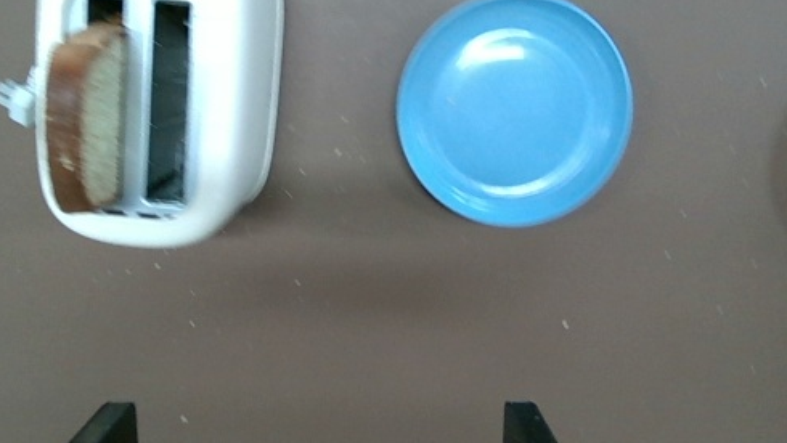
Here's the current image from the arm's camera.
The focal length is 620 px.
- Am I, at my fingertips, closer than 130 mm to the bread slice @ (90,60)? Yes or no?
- no
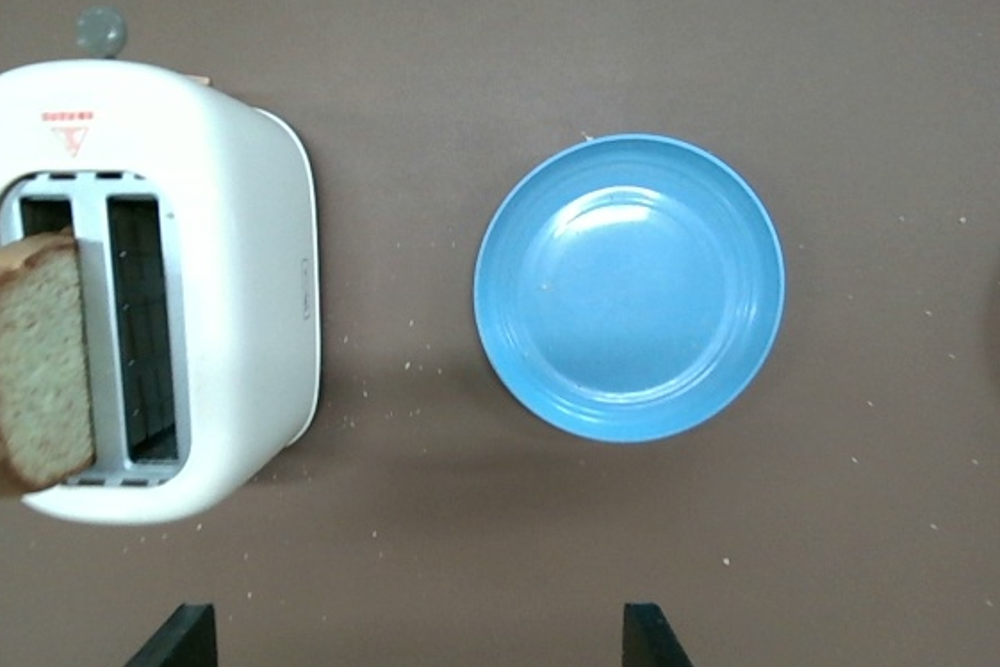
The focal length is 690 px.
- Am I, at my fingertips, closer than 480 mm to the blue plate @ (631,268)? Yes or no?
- yes
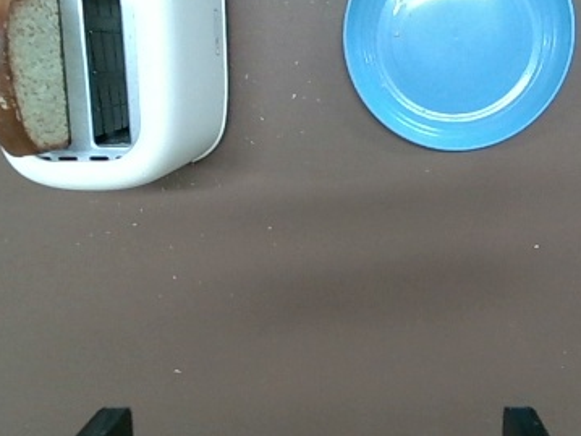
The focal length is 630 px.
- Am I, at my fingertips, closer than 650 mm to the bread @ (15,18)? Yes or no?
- yes
